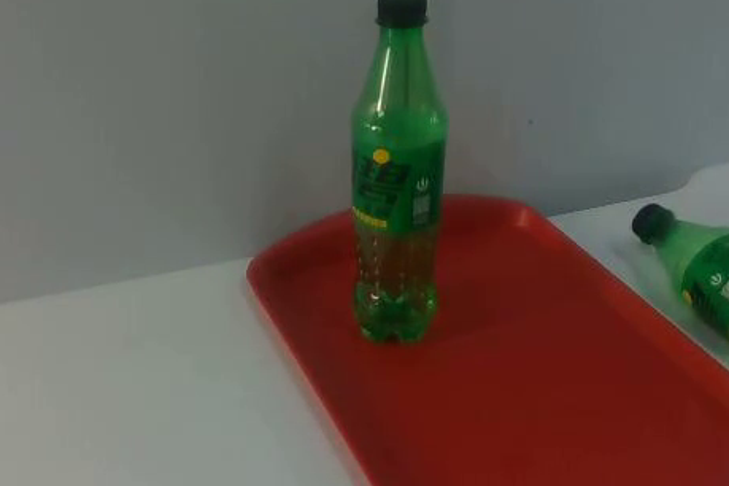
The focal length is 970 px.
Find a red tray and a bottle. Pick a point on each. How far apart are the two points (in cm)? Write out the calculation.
Red tray: at (553, 424), depth: about 61.4 cm
Bottle: at (397, 126), depth: about 58.1 cm
Offset in the image plane: about 20.6 cm
Depth offset = 61.4 - 58.1 = 3.3 cm
Total distance = sqrt(offset in the image plane^2 + depth offset^2) = sqrt(20.6^2 + 3.3^2) = 20.9 cm
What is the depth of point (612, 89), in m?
0.79
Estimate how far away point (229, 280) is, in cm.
75.8
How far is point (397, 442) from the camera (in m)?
0.60
